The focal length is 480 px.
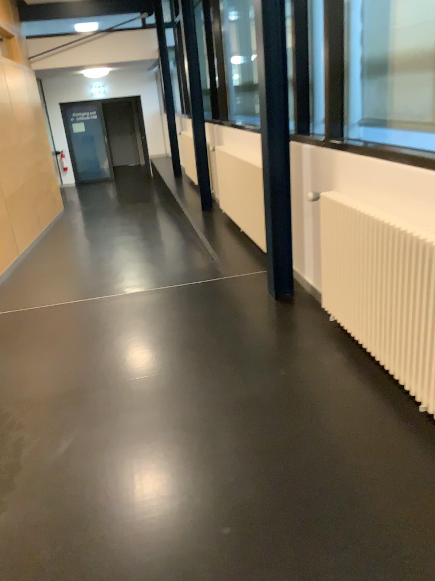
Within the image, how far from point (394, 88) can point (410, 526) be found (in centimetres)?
208

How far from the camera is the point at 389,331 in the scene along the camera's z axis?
231 cm

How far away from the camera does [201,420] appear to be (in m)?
2.28

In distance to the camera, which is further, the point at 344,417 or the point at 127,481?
the point at 344,417

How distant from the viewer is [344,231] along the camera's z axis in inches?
105

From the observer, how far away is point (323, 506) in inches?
68.6

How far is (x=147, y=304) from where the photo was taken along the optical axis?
3615mm

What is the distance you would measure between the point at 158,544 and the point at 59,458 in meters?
0.67

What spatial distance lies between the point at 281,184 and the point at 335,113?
60cm

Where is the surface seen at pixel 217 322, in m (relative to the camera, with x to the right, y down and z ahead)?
(0.01, 0.26, 3.23)

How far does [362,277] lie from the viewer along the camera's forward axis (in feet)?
8.28

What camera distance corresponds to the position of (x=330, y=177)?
2.96 metres

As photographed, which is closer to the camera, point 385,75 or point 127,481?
point 127,481

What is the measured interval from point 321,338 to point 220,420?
3.03 ft

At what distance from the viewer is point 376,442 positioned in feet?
6.61

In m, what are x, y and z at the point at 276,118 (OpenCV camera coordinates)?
(0.39, -1.08, 3.13)

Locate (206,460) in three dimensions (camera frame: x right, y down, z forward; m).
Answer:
(-0.04, 0.74, 2.02)

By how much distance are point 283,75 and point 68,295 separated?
7.73 feet

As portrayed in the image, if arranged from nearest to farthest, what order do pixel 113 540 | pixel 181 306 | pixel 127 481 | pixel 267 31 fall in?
pixel 113 540, pixel 127 481, pixel 267 31, pixel 181 306

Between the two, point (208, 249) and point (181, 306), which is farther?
point (208, 249)

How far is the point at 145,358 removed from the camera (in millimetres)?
2863

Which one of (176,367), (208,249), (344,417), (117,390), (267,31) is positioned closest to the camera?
(344,417)

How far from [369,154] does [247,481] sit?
169 centimetres
